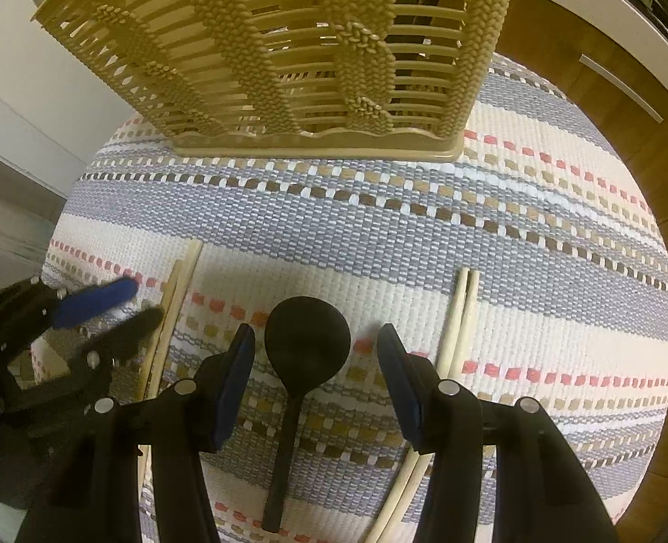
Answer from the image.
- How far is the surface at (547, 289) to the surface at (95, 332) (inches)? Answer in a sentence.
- In the real scene, the surface at (547, 289) and the surface at (95, 332) are separated by 11.3 inches, point to point.
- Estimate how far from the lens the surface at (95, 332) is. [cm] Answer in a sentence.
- Measured from the camera, the surface at (95, 332) is 15.3 centimetres away.
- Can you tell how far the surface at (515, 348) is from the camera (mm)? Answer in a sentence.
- The camera is separated from the surface at (515, 348) by 118 millimetres.
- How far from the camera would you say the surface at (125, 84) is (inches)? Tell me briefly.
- The depth of the surface at (125, 84) is 3.6 inches.
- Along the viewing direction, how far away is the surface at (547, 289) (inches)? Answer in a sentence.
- The distance from the camera to the surface at (547, 289) is 4.7 inches.
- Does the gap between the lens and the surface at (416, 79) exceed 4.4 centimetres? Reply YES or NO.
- YES
